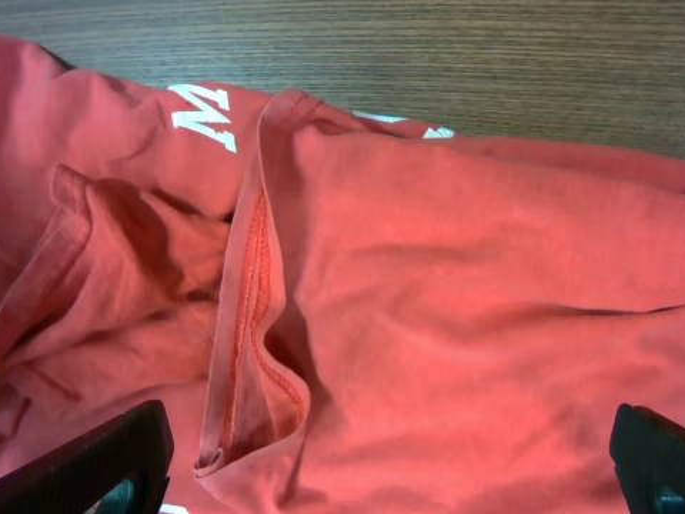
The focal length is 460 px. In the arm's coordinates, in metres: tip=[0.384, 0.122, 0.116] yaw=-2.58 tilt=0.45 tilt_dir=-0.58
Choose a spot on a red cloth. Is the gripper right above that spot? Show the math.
Red cloth: pixel (410, 299)
Spot straight below the gripper: (450, 330)
Error right in the picture ~ -0.019 m
Error up in the picture ~ 0.013 m
Picture right, in the arm's axes = (cos(yaw), sin(yaw)) = (cos(-2.58), sin(-2.58)) = (-0.846, -0.533)
Picture up, in the arm's axes = (-sin(yaw), cos(yaw)) = (0.533, -0.846)
Move = error right * picture right + error up * picture up = -0.019 * (-0.846, -0.533) + 0.013 * (0.533, -0.846) = (0.023, -0.001) m
Target = tip + move = (0.384, 0.122) + (0.023, -0.001) = (0.407, 0.121) m
Distance to move = sqrt(0.023**2 + (-0.001)**2) = 0.023 m
Lined up (within 0.02 m)? 0.023 >= 0.02, so no
